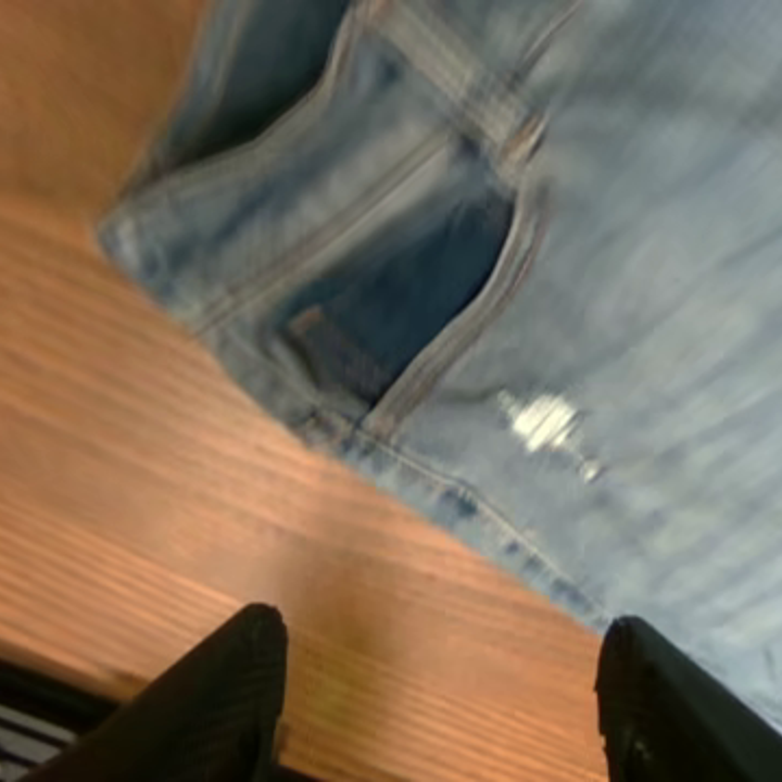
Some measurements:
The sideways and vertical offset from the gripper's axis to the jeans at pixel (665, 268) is 6 cm right and 1 cm up.
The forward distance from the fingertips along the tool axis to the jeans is 13 cm.
